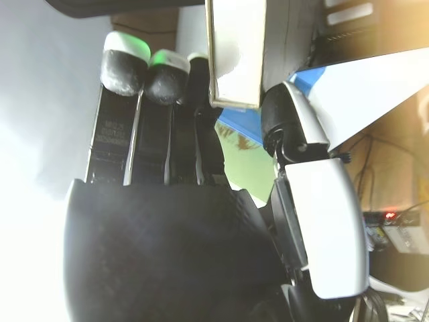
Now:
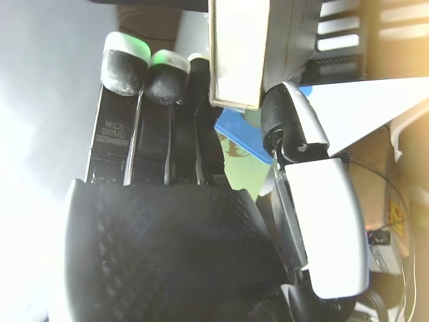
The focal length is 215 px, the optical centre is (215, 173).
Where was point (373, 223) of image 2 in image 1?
[401, 204]
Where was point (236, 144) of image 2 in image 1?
[246, 136]
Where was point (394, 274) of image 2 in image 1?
[426, 254]
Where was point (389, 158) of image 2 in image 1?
[416, 132]
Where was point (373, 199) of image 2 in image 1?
[399, 178]
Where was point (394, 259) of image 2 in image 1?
[425, 239]
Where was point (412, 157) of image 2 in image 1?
out of view
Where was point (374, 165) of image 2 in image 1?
[400, 141]
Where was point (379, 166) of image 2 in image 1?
[406, 141]
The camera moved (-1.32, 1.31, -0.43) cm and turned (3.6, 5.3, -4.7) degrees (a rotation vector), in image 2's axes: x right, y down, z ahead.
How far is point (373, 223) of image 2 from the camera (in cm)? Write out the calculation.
Same point in image 1: (401, 204)
Lens distortion: too large to triangulate
Estimated depth ≈ 60.1 cm
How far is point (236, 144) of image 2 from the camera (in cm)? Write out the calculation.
Same point in image 1: (246, 136)
Lens distortion: small
Corrected for the turn = (246, 136) rotated by (-3.6, -5.3, 4.7) degrees = (228, 152)
Disparity in x = 228 − 236 = -8 px, too small to triangulate
Estimated depth ≈ 33.2 cm
